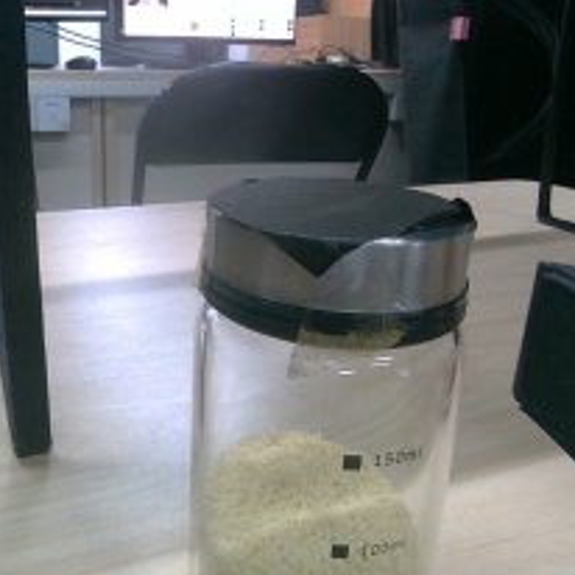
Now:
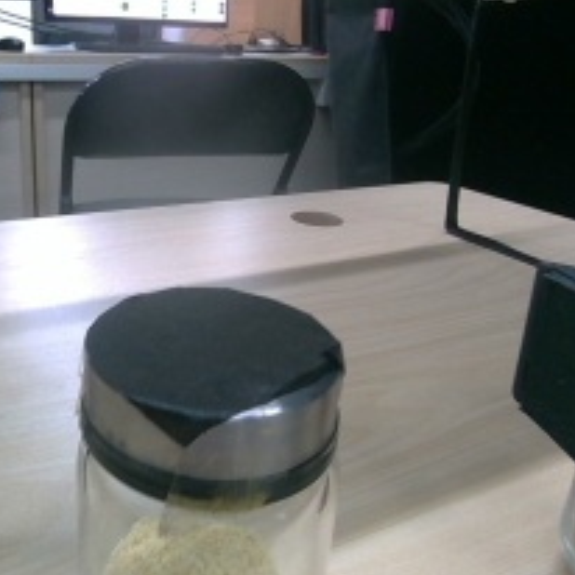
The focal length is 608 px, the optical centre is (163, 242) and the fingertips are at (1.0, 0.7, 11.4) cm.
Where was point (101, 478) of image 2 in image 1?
[220, 347]
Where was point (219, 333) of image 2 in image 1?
[340, 186]
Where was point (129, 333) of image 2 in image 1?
[252, 187]
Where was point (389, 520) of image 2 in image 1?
[500, 465]
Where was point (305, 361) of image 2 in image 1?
[434, 210]
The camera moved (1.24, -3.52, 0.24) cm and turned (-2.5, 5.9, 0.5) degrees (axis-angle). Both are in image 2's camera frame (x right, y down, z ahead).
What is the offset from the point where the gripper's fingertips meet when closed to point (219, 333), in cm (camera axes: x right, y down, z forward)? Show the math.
Match in image 1: (340, 186)
Lens distortion: small
With the camera's turn undone = (340, 186) rotated by (2.5, -5.9, -0.5) degrees = (274, 160)
Disparity in y = 160 - 333 = -173 px
Pixels from centre = 160 - 242 = -82 px
Depth = (focal length * move down - pixels from centre * move ahead) / disparity = (608 * (-3.52) - (-82) * 0.24) / (-173) = (-2140.16 - (-19.68)) / (-173) = -2120.48 / (-173) = 12.3 cm
Right of the camera = (x - centre x) * depth / focal length = (219 - 163) * 12.3 / 608 = 1.1 cm
Down from the camera = (y - centre y) * depth / focal length = (333 - 242) * 12.3 / 608 = 1.8 cm
From the fingertips = (right, down, depth) - fingertips = (1.1, 1.8, 12.3) - (1.0, 0.7, 11.4) = (0.1, 1.1, 0.9) cm
Between the fingers? maybe
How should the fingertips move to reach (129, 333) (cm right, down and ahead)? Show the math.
Match in image 1: (252, 187)
Lens distortion: small
With the camera's turn undone = (252, 187) rotated by (2.5, -5.9, -0.5) degrees = (188, 160)
Disparity in y = 160 - 333 = -173 px
Pixels from centre = 160 - 242 = -82 px
Depth = (focal length * move down - pixels from centre * move ahead) / disparity = (608 * (-3.52) - (-82) * 0.24) / (-173) = (-2140.16 - (-19.68)) / (-173) = -2120.48 / (-173) = 12.3 cm
Right of the camera = (x - centre x) * depth / focal length = (129 - 163) * 12.3 / 608 = -0.7 cm
Down from the camera = (y - centre y) * depth / focal length = (333 - 242) * 12.3 / 608 = 1.8 cm
From the fingertips = (right, down, depth) - fingertips = (-0.7, 1.8, 12.3) - (1.0, 0.7, 11.4) = (-1.7, 1.1, 0.9) cm
Between the fingers? maybe
